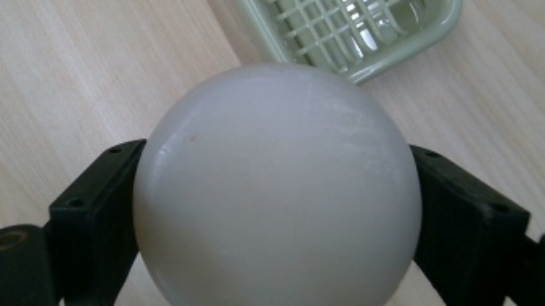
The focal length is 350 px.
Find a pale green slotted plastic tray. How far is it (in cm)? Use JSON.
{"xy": [348, 4], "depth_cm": 17.5}
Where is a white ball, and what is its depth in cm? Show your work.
Position in the image: (277, 192)
Edges: (135, 196), (418, 196)
Size in pixels = 418 − 135 = 283 px
Real size ≈ 6.2 cm
Depth = focal length × real size ÷ size in pixels = 350 × 6.2 ÷ 283 = 7.7 cm
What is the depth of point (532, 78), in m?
0.177
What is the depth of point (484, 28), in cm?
17.7
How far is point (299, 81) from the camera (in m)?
0.074
